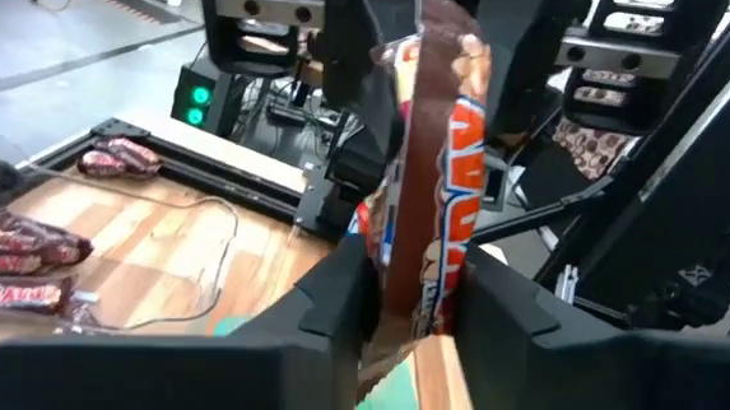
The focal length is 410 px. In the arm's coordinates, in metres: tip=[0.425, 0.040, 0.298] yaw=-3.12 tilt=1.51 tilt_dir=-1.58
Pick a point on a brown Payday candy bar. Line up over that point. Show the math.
Brown Payday candy bar: at (414, 219)
Where the gripper would land: below the picture
Gap right in the picture ≈ -0.011 m
Gap up in the picture ≈ -0.024 m, ignoring height (the point only appears above the landing spot because of the viewpoint)
Picture right, in the arm's axes = (cos(yaw), sin(yaw)) = (cos(-3.12), sin(-3.12)) = (-1.000, -0.022)
Picture up, in the arm's axes = (-sin(yaw), cos(yaw)) = (0.022, -1.000)
Move = gap right * picture right + gap up * picture up = -0.011 * (-1.000, -0.022) + (-0.024) * (0.022, -1.000) = (0.010, 0.024) m
New position = tip + move = (0.425, 0.040) + (0.010, 0.024) = (0.435, 0.064) m
Distance to move = sqrt(0.010^2 + 0.024^2) = 0.026 m
Lined up before moving (within 0.02 m)? 0.026 >= 0.02, so no
